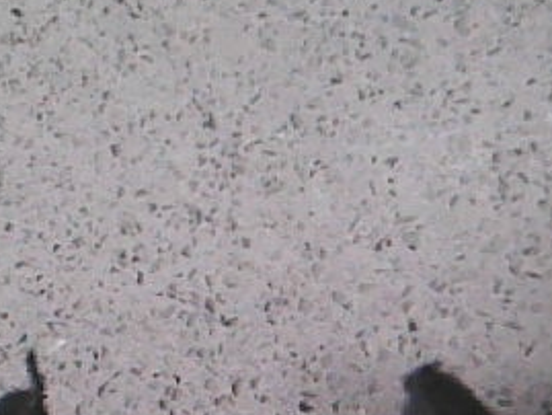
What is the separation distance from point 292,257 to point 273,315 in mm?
13

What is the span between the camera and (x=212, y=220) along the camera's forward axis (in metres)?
0.23

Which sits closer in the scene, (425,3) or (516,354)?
(516,354)

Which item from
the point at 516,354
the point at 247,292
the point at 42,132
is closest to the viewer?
the point at 516,354

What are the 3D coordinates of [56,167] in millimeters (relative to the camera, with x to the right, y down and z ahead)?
(-55, -10, 247)

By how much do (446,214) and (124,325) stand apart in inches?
2.98

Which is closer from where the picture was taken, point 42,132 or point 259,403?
point 259,403

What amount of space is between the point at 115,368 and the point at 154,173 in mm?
47

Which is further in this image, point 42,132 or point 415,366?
point 42,132

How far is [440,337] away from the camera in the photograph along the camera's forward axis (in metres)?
0.20

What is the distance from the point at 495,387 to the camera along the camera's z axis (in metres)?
0.20

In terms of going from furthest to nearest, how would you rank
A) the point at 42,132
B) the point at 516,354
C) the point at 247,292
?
the point at 42,132 → the point at 247,292 → the point at 516,354

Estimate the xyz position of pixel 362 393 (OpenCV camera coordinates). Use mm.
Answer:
(17, 37, 205)

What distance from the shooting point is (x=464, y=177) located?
21.4 cm

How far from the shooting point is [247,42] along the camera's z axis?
0.795ft

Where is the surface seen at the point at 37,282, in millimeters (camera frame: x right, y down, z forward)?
(-57, 18, 237)

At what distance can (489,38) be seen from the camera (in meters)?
0.22

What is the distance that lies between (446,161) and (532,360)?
0.04 m

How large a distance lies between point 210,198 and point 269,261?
2.2cm

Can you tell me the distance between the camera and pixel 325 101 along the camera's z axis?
0.23m

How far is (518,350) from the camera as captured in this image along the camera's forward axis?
19.9cm

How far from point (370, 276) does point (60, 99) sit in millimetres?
95

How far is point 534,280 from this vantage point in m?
0.20
